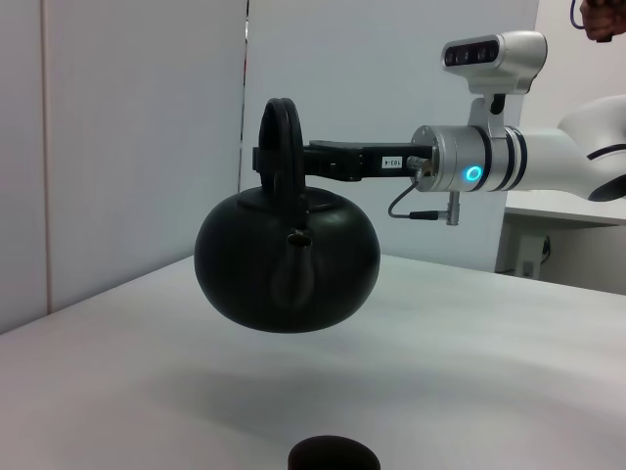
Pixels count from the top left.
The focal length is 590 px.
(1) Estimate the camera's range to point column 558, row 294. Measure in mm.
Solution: 763 millimetres
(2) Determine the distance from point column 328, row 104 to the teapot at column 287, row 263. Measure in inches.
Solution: 21.6 inches
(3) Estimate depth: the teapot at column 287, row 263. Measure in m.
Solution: 0.369 metres
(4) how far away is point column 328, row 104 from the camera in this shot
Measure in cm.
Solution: 87.2 centimetres
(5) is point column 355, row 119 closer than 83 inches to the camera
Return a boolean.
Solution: true
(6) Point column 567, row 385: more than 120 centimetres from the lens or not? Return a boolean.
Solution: false
